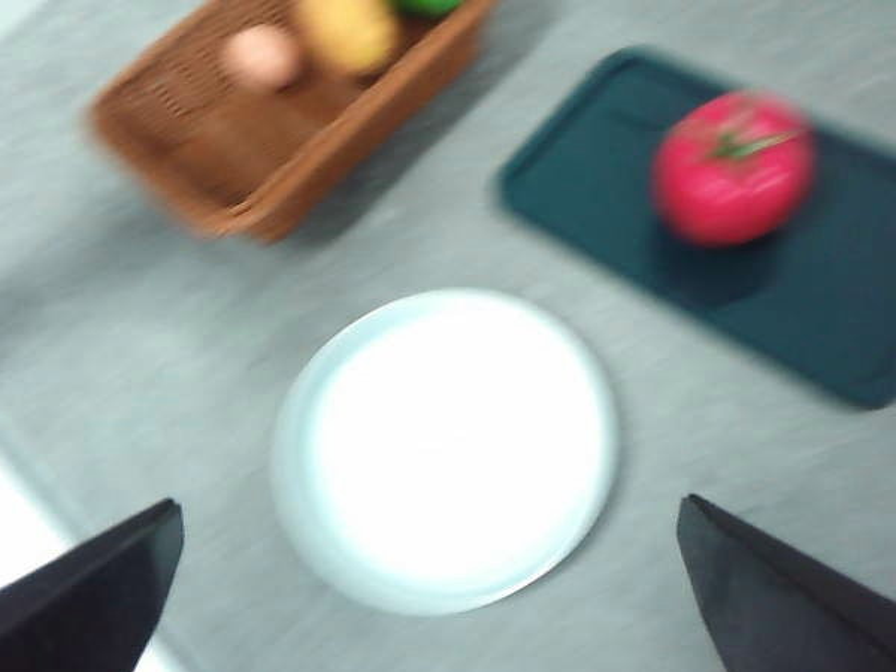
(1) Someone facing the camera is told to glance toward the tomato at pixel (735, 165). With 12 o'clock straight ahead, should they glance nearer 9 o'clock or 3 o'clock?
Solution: 9 o'clock
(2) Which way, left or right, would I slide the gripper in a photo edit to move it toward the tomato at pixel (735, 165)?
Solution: right
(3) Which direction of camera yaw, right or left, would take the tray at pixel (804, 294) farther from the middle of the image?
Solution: left
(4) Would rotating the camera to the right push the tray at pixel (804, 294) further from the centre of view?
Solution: no
